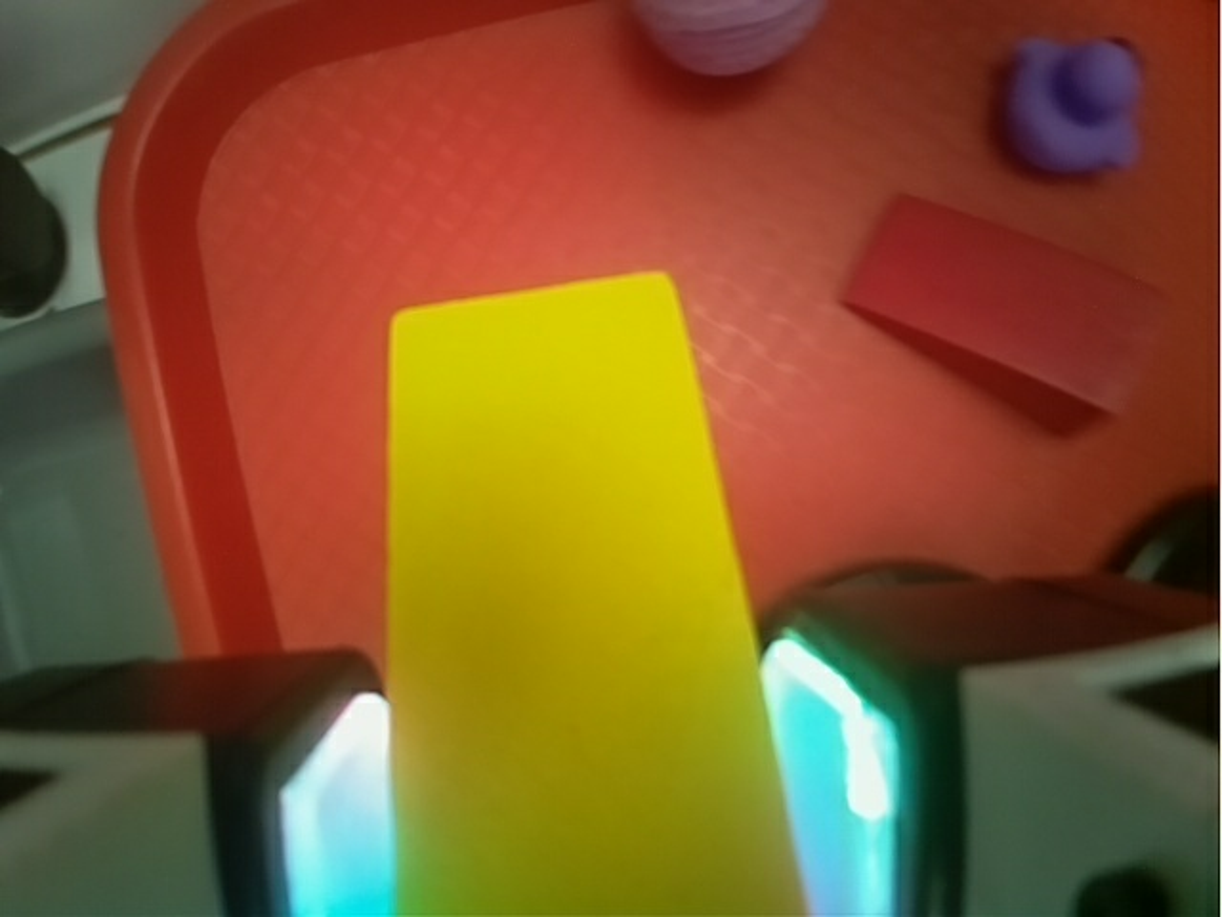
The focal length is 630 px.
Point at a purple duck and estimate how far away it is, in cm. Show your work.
Position in the image: (1072, 104)
Edge pixels: (1007, 104), (1133, 108)
Span in pixels = √((1133 − 1007)² + (108 − 104)²) = 126 px
True span ≈ 2.5 cm
Distance = focal length × true span ÷ span in pixels = 630 × 2.5 ÷ 126 = 12.5 cm
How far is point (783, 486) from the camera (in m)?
0.14
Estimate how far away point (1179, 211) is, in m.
0.13
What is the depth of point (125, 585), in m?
0.16
